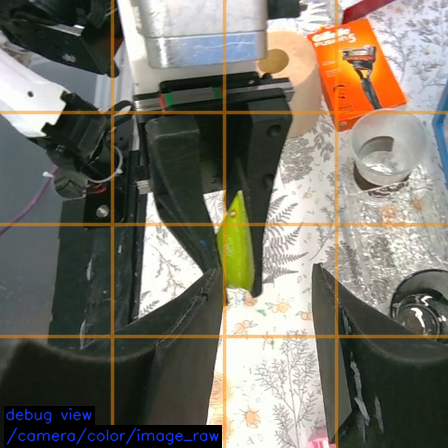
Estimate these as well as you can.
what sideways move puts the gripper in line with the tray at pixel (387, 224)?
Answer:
Right 152 mm.
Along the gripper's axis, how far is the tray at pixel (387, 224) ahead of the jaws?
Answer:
229 mm.
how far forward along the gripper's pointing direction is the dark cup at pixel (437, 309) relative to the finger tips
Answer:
104 mm.
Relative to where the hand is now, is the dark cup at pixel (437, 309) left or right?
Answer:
Right.
